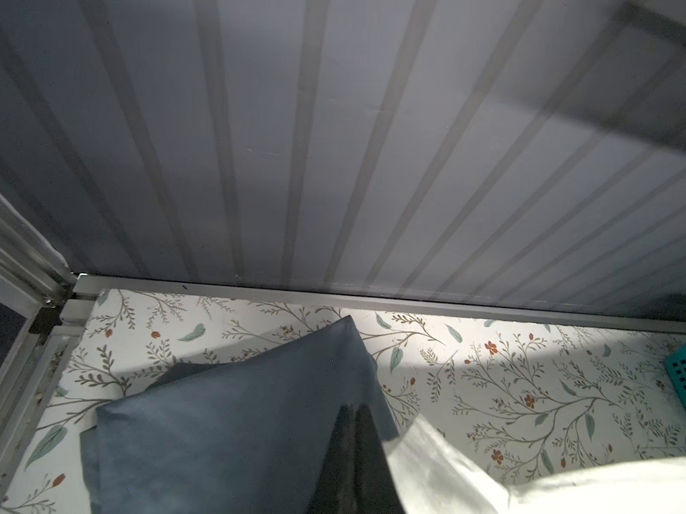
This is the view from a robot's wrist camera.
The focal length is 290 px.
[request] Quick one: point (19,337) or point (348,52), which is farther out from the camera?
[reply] point (19,337)
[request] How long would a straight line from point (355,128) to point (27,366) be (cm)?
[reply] 40.8
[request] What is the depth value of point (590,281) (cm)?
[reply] 41.4
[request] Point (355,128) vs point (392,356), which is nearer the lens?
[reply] point (355,128)
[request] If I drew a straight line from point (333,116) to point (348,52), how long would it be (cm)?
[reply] 4.0
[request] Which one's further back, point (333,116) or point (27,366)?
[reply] point (27,366)
